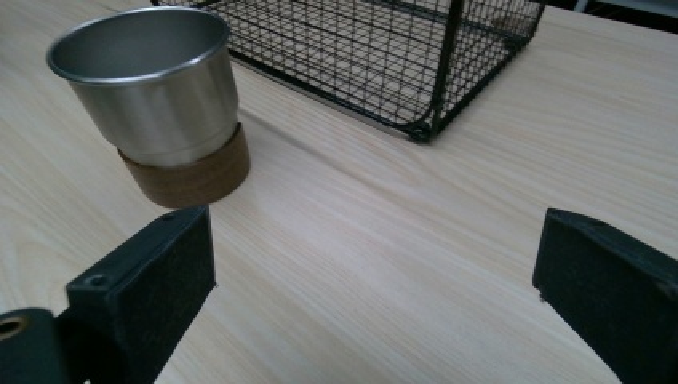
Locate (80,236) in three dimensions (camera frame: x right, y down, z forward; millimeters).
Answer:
(-140, 23, 188)

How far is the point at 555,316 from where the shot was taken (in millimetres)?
159

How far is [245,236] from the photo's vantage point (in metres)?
0.188

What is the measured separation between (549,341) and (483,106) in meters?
0.180

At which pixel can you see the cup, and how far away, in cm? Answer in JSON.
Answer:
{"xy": [165, 96], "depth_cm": 14.6}

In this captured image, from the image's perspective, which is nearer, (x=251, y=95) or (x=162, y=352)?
(x=162, y=352)

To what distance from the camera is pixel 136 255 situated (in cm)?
6.5

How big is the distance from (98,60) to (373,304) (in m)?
0.187

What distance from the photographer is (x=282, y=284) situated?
0.557 feet

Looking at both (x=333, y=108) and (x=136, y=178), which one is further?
(x=333, y=108)

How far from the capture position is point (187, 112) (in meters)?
0.157

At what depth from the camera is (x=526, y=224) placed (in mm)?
194

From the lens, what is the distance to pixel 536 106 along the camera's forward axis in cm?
27.1

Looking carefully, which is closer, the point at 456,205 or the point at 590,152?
the point at 456,205

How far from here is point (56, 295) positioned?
0.541ft

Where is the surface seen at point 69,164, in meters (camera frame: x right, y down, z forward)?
(-0.176, -0.019, 0.226)

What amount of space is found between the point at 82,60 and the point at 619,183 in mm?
313

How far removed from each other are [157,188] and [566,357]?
212 millimetres

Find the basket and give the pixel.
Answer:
[376, 55]
